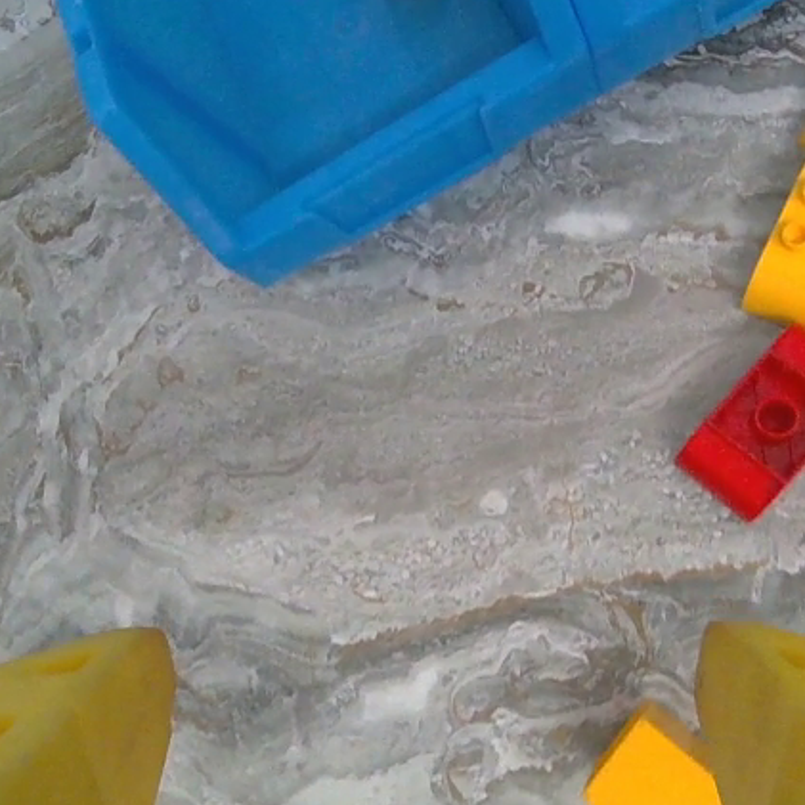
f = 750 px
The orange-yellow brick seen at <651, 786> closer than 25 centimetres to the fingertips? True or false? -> True.
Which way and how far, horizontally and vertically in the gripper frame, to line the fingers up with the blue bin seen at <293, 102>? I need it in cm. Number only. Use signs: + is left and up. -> 6.5, 4.0
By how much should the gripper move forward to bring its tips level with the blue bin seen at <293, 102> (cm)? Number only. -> 30.6
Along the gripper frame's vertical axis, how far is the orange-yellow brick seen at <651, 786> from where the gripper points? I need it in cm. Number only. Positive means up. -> -13.3
